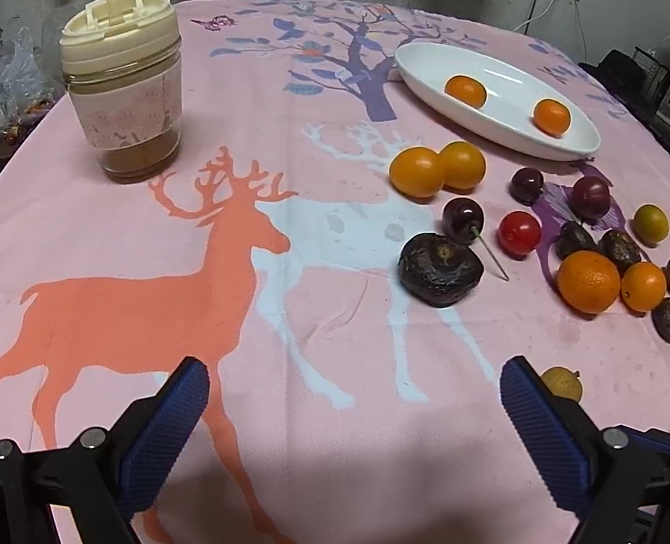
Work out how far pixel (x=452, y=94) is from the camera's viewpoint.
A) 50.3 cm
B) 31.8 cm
B
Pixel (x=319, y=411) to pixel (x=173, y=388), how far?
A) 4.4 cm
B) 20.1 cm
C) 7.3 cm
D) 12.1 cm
C
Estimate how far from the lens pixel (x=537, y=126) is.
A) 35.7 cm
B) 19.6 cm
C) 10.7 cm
A
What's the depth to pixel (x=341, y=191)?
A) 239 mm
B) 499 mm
A
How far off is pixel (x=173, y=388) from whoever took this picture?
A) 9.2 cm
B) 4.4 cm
A
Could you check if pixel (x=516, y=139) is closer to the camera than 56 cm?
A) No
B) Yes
B
